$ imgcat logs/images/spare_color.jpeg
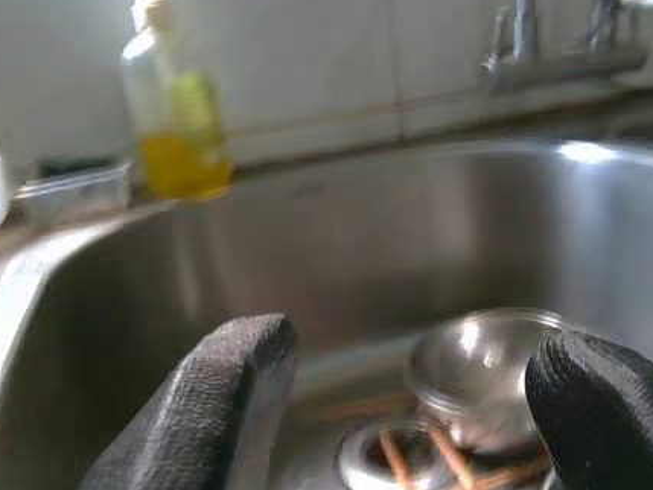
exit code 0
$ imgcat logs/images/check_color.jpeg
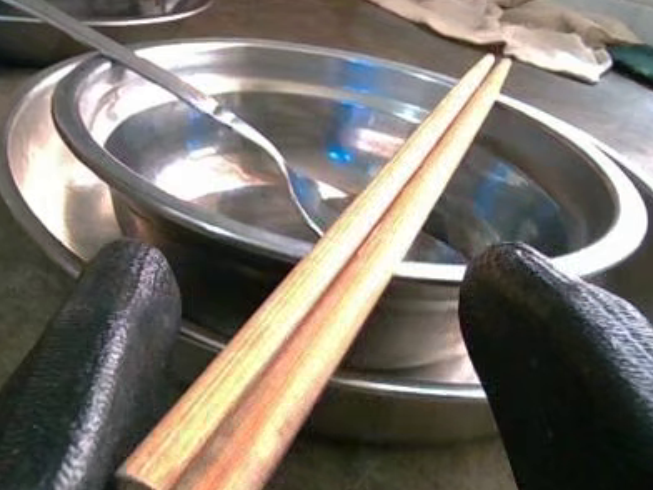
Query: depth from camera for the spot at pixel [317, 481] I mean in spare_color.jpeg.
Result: I'd say 49.2 cm.
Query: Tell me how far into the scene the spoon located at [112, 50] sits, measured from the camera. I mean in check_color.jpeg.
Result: It's 18.7 cm away.
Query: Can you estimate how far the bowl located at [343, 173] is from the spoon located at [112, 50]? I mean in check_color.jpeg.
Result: Approximately 8.4 cm.
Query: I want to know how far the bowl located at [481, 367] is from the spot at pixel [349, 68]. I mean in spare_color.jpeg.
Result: That's roughly 31.3 cm.
